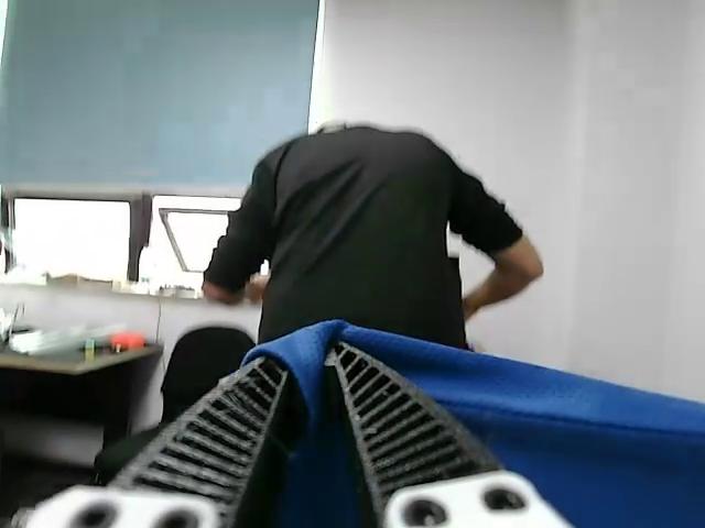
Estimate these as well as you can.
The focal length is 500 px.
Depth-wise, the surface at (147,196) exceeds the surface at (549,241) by 0.36 m.
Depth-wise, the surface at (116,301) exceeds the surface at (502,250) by 1.02 m.
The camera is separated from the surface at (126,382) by 1.79 m.
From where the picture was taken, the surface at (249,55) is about 1.62 m away.
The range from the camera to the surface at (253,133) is 1.62 m.
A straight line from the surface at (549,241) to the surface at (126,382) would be 1.48 m long.
